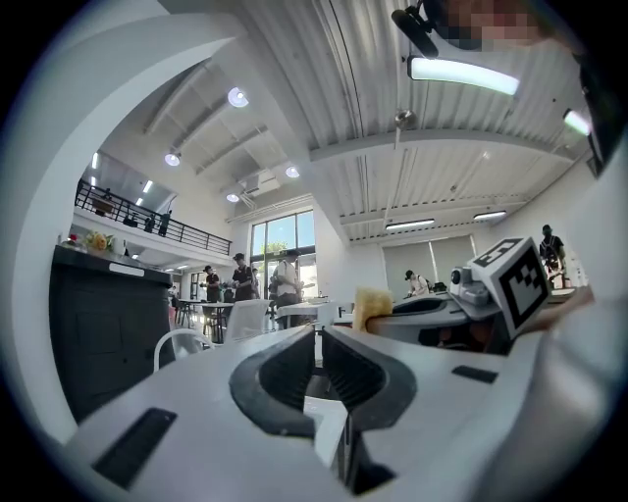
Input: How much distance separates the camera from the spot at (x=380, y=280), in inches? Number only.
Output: 169.7
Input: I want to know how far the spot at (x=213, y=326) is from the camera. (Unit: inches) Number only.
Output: 109.6
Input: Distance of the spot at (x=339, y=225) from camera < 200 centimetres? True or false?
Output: false
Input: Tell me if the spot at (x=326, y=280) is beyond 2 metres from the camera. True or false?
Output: true
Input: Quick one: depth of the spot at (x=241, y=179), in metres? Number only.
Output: 5.081
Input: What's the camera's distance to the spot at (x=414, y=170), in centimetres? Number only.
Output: 185.4
